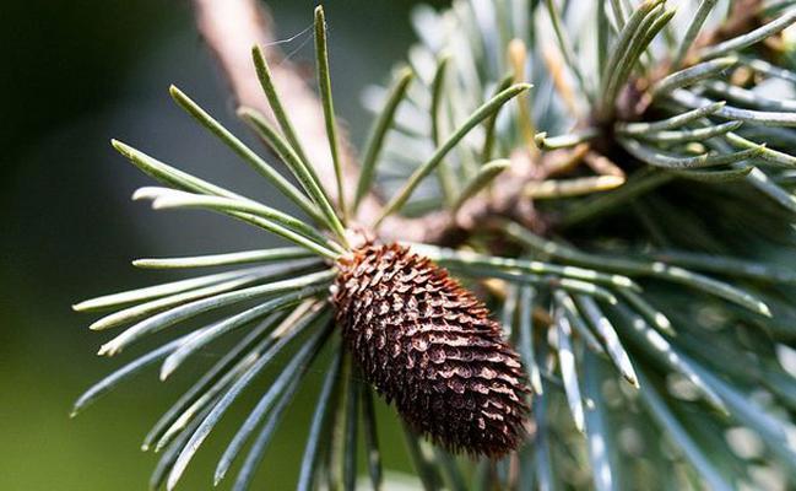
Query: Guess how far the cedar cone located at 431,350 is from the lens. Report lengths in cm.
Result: ~13.2 cm
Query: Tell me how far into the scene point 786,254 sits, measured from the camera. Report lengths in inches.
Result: ~5.9 in
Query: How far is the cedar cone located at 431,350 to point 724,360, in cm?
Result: ~3.7 cm
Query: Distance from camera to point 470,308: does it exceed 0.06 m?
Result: yes
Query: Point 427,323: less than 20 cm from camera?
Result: yes
